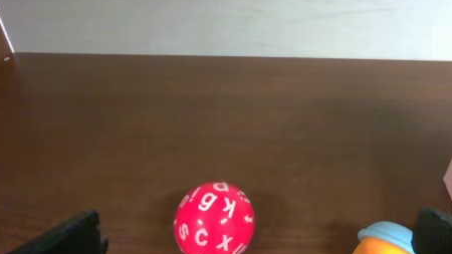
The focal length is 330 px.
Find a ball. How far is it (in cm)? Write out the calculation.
Position in the image: (215, 214)
Opposite edges: (174, 223), (254, 223)
Span in pixels = 254 − 174 = 80 px
True span ≈ 6.1 cm
Distance from the camera = focal length × true span / span in pixels = 330 × 6.1 / 80 = 25.2 cm
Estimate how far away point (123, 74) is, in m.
0.568
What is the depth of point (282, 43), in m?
0.612
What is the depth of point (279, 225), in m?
0.296
